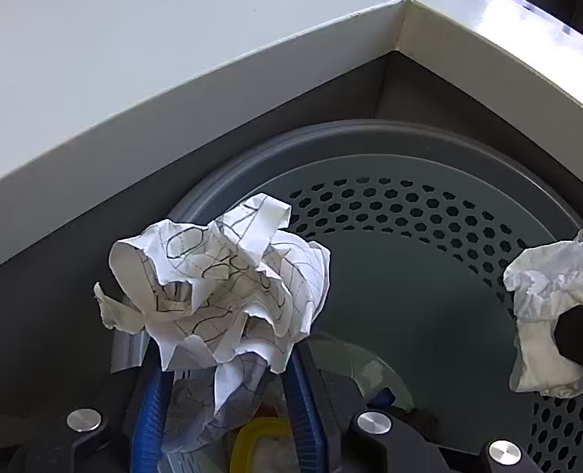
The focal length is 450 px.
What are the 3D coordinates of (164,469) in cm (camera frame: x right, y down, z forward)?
(-4.4, 8.7, 14.3)

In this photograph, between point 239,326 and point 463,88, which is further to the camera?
point 463,88

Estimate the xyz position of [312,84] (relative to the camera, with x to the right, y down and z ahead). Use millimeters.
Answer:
(12, -76, 214)

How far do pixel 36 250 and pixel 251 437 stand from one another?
0.864 ft

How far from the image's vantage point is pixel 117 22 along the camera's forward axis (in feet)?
0.581

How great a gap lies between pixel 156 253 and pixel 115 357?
0.086 metres

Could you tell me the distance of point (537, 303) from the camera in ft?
0.465

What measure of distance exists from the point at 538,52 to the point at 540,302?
151 millimetres

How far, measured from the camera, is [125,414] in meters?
0.079

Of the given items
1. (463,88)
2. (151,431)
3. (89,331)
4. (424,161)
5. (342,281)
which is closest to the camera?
(151,431)

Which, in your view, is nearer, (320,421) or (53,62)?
(320,421)

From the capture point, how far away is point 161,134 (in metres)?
0.161

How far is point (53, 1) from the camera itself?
19.2cm

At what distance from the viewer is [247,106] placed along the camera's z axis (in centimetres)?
18.9

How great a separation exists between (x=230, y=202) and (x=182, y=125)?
61 millimetres

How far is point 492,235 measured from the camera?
0.899 feet

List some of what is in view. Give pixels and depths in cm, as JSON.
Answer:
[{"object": "tissue", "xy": [558, 293], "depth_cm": 13.8}, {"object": "grey perforated trash bin", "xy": [428, 206], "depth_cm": 28.5}, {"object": "white counter", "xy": [10, 47], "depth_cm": 16.2}]

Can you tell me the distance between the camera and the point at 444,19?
216 millimetres
